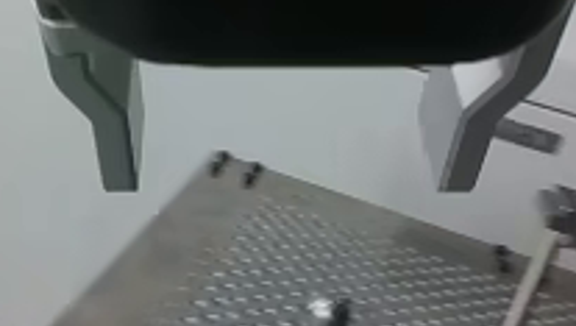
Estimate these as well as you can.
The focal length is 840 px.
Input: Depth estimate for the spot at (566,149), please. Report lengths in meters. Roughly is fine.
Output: About 1.14 meters from the camera.
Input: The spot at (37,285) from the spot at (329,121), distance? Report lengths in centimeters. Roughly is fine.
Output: Just about 57 centimeters.
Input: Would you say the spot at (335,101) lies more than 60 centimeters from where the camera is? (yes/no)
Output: yes
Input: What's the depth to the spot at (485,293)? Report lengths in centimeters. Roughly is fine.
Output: The spot at (485,293) sits about 63 centimeters away.
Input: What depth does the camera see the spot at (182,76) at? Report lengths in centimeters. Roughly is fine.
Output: Estimated at 121 centimeters.
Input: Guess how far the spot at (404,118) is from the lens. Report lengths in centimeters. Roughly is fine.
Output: Maybe 117 centimeters.
